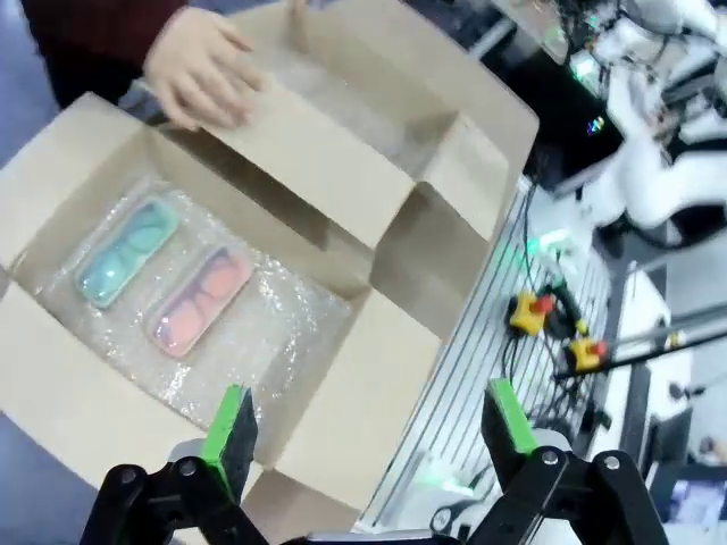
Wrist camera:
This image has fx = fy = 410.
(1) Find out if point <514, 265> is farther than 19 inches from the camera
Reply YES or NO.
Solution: YES.
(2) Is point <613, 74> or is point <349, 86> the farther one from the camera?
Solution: point <613, 74>
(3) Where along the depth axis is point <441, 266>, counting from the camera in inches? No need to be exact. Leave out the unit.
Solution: 27
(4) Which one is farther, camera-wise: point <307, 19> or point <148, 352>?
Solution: point <307, 19>
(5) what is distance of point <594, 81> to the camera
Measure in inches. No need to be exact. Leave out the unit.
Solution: 66
